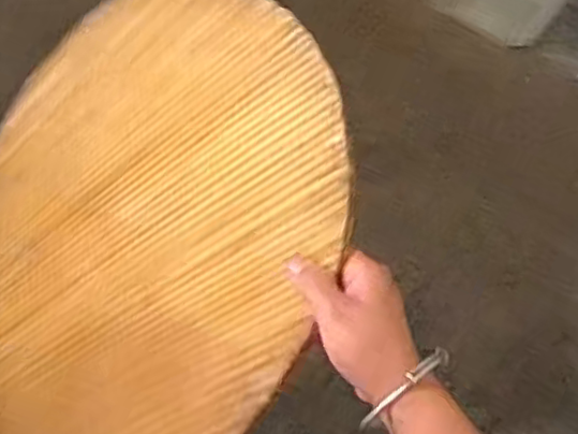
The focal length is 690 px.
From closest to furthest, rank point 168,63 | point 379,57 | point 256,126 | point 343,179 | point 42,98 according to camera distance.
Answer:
1. point 343,179
2. point 256,126
3. point 168,63
4. point 42,98
5. point 379,57

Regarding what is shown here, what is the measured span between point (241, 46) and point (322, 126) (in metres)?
0.116

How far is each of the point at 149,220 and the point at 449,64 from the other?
1496mm

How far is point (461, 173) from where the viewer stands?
6.526 ft

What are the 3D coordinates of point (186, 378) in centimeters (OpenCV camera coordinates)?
(-7.6, 11.9, 52.0)

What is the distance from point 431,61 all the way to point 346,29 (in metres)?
0.258

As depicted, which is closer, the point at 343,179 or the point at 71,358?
the point at 343,179

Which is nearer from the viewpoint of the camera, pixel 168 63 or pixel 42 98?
pixel 168 63

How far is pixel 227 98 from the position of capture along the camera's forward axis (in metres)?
0.568

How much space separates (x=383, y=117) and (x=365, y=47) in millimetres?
209

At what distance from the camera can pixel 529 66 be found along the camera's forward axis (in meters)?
1.838

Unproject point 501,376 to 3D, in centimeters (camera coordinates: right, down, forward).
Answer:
(46.0, 34.3, 153.4)

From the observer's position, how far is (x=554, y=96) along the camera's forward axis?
6.039ft

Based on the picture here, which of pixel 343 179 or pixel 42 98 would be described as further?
pixel 42 98

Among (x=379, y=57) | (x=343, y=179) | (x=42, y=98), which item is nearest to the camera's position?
(x=343, y=179)

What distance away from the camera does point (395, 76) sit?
1974 millimetres

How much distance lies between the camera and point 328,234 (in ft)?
1.591

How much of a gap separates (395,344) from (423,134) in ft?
5.401

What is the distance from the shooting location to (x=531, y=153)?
192.6 cm

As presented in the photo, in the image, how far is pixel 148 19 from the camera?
64.0 centimetres

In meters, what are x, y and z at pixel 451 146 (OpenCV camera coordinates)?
(0.465, -0.203, 1.977)

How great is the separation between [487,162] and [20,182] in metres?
1.530

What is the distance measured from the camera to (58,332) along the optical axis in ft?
2.002
